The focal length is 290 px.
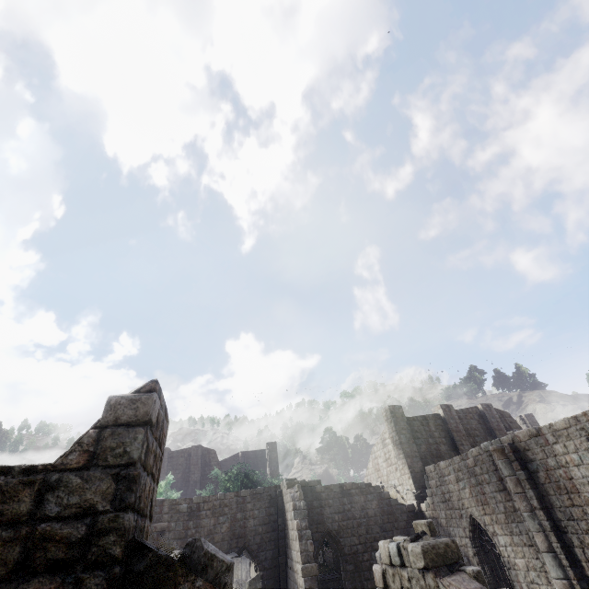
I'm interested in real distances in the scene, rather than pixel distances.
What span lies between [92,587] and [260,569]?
66.2 ft

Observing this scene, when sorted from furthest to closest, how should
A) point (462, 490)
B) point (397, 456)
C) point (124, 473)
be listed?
point (397, 456) > point (462, 490) > point (124, 473)

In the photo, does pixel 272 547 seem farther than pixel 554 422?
Yes

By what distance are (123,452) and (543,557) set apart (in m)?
17.7

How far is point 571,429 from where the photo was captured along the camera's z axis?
1168 centimetres

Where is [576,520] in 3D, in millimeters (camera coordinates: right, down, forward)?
(10888, 8721, 11367)

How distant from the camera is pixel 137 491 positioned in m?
2.83

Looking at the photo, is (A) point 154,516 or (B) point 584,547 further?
(A) point 154,516

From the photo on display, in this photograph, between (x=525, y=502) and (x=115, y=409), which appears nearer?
(x=115, y=409)

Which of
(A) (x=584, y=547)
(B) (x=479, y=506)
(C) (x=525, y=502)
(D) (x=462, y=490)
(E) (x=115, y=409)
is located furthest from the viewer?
(D) (x=462, y=490)

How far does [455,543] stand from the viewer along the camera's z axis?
18.4 feet

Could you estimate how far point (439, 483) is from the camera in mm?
18625

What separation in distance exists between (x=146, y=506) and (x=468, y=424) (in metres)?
29.5

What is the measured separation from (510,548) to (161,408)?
62.1 feet

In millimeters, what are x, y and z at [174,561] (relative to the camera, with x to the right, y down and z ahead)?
(-1079, 2403, 2646)

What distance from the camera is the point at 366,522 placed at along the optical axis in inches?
770

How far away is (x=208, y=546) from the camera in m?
2.95

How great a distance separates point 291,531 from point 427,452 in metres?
13.0

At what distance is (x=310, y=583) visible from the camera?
1330 centimetres

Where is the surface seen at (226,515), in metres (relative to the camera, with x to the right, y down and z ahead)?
(-4.24, 13.88, 18.47)

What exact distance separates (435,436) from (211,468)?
1128 inches

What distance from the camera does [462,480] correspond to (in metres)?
16.8

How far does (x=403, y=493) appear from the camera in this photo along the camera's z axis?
74.9 feet
